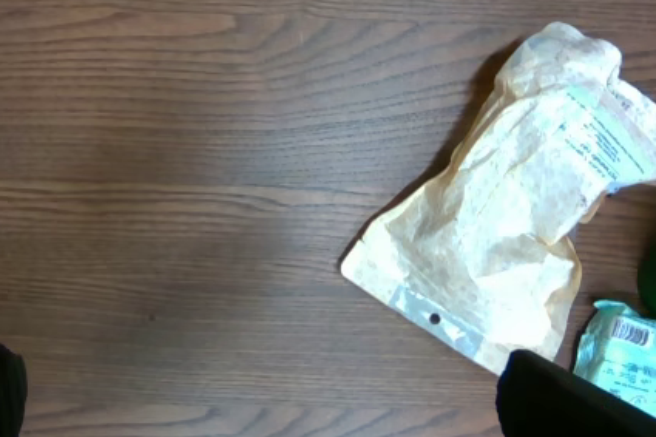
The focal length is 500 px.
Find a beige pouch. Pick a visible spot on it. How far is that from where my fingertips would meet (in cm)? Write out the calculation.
Where the fingertips would meet: pixel (251, 371), depth ~ 9.5 cm
Beige pouch: pixel (465, 257), depth ~ 33.1 cm
Ahead = object depth - fingertip depth = 33.1 - 9.5 = 23.6 cm
Right of the fingertips ~ 13.9 cm
Down from the fingertips ~ 0.8 cm
Total distance = sqrt(ahead**2 + right**2 + down**2) = sqrt(23.6**2 + 13.9**2 + 0.8**2) = 27.4 cm
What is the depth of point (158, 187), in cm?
36.1
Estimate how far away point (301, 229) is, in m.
0.365
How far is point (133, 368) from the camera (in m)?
0.365
